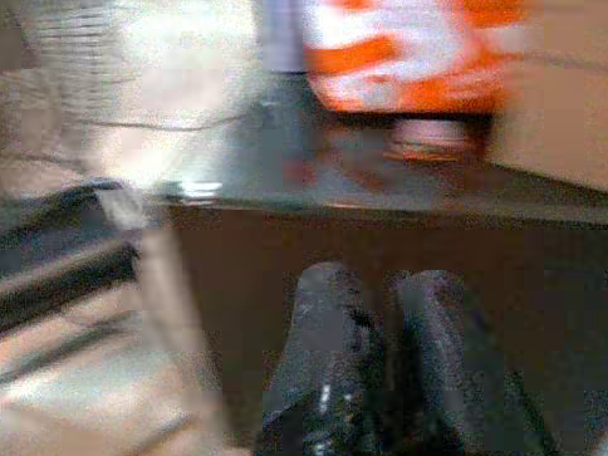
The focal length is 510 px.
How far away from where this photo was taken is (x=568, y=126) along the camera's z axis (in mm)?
428

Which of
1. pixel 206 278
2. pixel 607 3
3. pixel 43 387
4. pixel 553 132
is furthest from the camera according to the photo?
pixel 43 387

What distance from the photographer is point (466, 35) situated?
0.508 meters

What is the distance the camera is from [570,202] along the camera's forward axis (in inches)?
16.65

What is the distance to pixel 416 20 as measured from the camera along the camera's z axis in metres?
0.515

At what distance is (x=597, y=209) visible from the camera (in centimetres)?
41.4

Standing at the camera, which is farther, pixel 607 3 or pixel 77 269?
pixel 77 269

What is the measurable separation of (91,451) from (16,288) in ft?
1.190

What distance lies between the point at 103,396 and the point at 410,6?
784 millimetres

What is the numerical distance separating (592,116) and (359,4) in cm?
25.7

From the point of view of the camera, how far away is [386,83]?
1.826 ft

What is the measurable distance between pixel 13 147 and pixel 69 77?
10.9 centimetres

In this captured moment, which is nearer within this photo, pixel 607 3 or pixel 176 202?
pixel 607 3

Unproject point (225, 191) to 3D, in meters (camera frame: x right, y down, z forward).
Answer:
(-0.073, -0.034, 0.489)

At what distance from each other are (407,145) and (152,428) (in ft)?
2.082

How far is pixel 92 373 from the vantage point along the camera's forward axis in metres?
0.936

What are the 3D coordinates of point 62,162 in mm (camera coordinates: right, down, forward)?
(-305, -82, 673)

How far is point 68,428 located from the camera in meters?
0.857

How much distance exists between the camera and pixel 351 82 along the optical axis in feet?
1.867

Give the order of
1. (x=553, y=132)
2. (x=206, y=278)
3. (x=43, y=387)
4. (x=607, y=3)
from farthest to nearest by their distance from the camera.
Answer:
(x=43, y=387) → (x=206, y=278) → (x=553, y=132) → (x=607, y=3)

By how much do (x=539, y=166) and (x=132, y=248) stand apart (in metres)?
0.479

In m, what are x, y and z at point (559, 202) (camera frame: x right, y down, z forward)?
(0.221, -0.022, 0.424)
